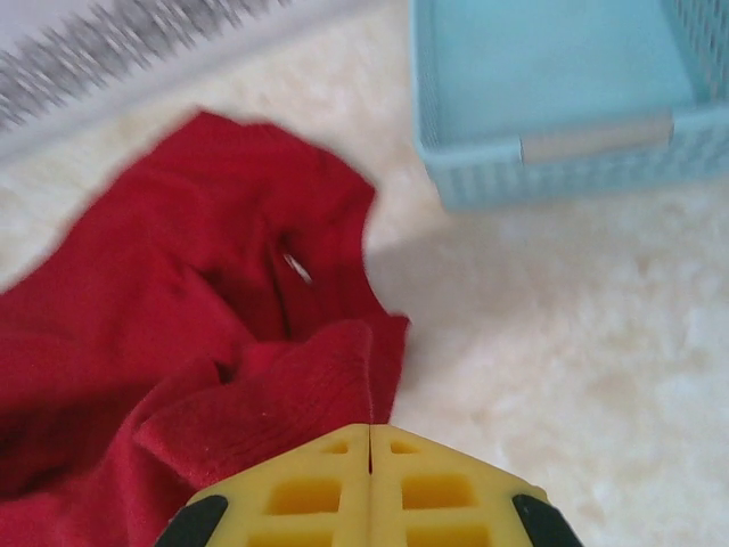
distance from camera to the point at column 466, row 22?
434 mm
How far into the scene is the point at column 369, row 174, counting from the camera?
397 mm
Distance between the point at column 376, row 81 and the point at column 466, row 22 please
104 mm
The point at column 419, row 56 closer than 600 mm to the lens?
Yes
Please tell me the depth of the point at column 376, row 81 as seen from the camera.
442 mm
The point at column 652, row 266 and the point at column 291, row 508: which one is nearer to the camera?
The point at column 291, row 508
Estimate how far the point at column 652, row 266 lies from the point at column 369, row 174 in the physical scene.
228 mm
Please give distance of the point at column 419, row 56 from the point at column 291, row 508.
338 mm
